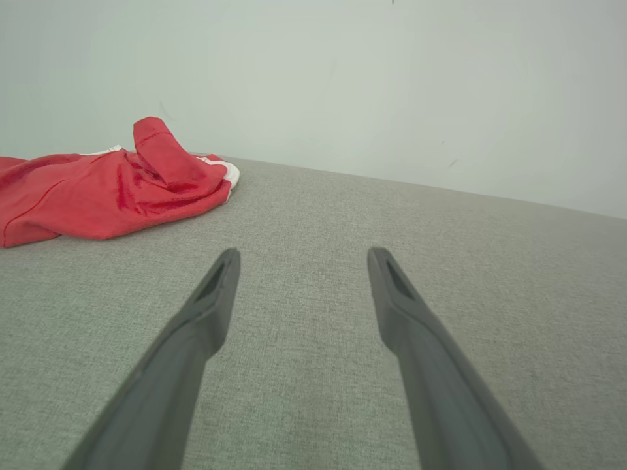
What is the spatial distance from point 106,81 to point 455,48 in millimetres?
651

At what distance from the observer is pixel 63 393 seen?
0.165 m

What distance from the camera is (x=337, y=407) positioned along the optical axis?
0.592 ft

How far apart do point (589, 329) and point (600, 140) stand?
538 millimetres

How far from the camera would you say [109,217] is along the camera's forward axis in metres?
0.267

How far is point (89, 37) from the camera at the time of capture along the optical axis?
1.854 ft

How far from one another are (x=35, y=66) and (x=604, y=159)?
1133mm

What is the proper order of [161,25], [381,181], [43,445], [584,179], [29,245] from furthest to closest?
1. [584,179]
2. [161,25]
3. [381,181]
4. [29,245]
5. [43,445]

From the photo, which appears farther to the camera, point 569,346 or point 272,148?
point 272,148

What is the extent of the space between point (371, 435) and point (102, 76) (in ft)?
2.450

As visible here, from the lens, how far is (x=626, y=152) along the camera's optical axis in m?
0.607

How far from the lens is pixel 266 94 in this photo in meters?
0.600

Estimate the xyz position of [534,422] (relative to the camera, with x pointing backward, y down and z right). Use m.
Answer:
(-0.188, 0.116, 0.137)

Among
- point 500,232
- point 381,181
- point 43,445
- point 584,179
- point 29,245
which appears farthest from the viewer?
point 584,179

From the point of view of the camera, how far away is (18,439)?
0.475 feet

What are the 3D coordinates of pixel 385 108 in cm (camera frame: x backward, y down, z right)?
(-60.0, -23.6, 13.4)

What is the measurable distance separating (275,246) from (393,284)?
20.2 centimetres

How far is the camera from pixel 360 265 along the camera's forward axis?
0.277 meters

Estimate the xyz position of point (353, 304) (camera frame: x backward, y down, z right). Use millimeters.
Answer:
(-241, 54, 31)

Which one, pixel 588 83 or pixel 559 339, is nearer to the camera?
pixel 559 339

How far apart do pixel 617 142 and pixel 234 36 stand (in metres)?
0.738

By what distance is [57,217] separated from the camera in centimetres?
26.4

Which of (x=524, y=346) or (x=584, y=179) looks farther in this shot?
(x=584, y=179)
